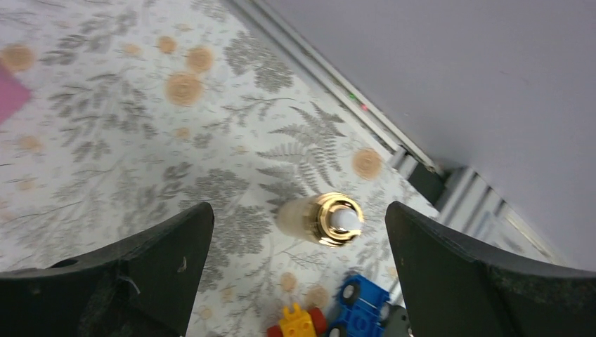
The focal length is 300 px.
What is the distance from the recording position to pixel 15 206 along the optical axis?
0.942ft

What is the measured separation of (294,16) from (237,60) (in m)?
0.104

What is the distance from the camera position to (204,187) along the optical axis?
33.5cm

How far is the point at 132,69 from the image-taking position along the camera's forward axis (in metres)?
0.332

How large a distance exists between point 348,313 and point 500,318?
289 mm

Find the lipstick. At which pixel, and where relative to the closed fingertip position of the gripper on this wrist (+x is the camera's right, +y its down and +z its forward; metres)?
(323, 219), offset (0.016, 0.014, 0.060)

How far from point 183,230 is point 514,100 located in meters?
0.338

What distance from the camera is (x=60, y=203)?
297 millimetres

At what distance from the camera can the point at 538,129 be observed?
0.315 meters

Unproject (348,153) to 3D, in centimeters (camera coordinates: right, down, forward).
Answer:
(6.0, -2.4, 38.7)

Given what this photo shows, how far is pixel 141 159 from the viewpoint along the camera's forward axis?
0.322 m

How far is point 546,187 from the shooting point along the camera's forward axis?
370 millimetres

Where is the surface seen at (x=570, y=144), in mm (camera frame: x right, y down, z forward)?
(274, -28, 305)

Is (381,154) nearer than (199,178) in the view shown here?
No

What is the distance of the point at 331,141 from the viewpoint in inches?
15.09

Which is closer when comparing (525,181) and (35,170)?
(35,170)

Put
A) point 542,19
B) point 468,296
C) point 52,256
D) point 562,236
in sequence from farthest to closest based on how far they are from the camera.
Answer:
1. point 562,236
2. point 52,256
3. point 542,19
4. point 468,296

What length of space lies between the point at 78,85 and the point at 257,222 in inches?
9.41
